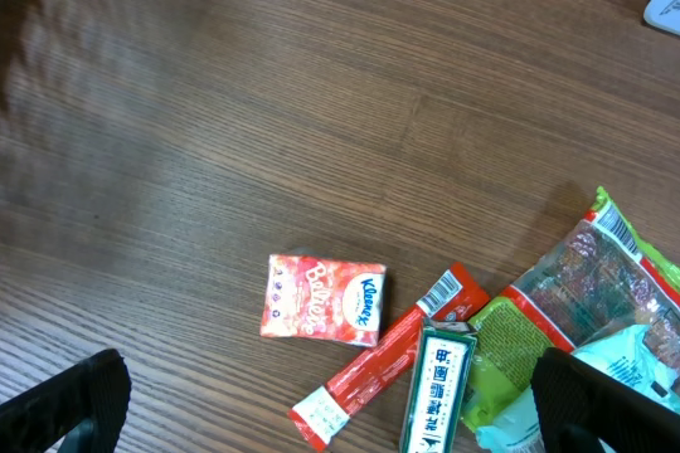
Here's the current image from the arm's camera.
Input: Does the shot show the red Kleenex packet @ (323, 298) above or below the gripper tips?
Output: above
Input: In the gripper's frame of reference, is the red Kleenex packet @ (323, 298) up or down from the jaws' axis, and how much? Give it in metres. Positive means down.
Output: 0.076
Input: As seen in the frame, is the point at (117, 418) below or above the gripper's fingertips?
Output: below
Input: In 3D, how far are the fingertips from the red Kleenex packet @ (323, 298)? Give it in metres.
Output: 0.153
